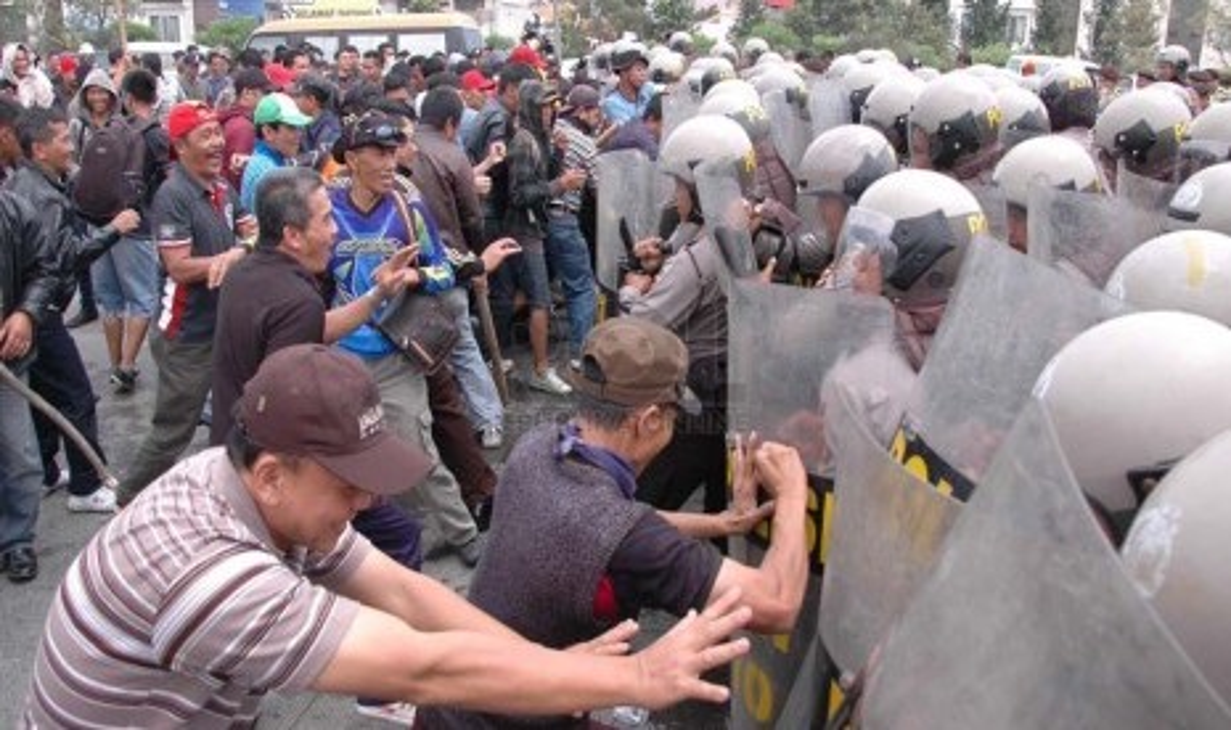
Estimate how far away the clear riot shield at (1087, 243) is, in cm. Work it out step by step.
Endpoints: (1026, 229), (1162, 229)
Physical size ~ 38.5 cm
Size in the image = 1162 - 1026 = 136 px
Focal length ~ 1200 px
Distance from the camera = focal length * physical size / size in the image = 1200 * 38.5 / 136 = 339.7 cm
